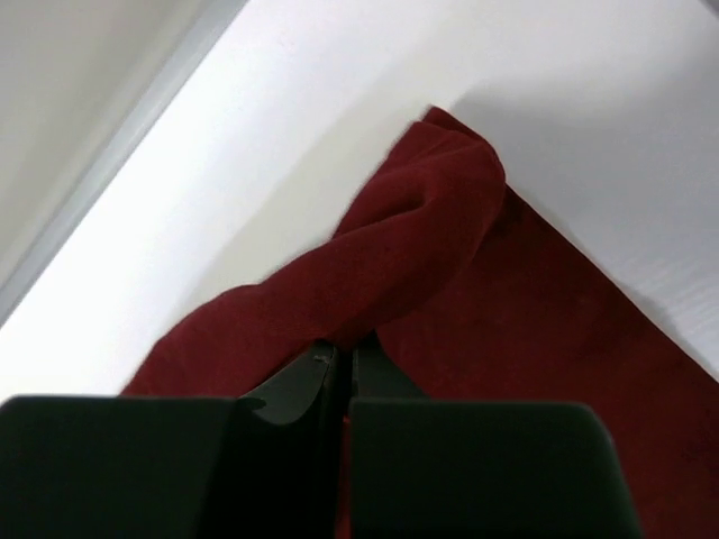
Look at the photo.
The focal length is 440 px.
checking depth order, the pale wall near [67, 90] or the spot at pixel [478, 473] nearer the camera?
The spot at pixel [478, 473], by the look of it.
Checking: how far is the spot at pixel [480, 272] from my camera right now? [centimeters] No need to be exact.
It's roughly 24 centimeters from the lens.
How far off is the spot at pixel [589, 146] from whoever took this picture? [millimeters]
Its depth is about 211 millimeters.
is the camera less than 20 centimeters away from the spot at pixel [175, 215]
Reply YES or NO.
NO
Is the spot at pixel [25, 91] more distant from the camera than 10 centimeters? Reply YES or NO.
YES
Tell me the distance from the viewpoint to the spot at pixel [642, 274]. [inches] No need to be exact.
It's roughly 8 inches from the lens.
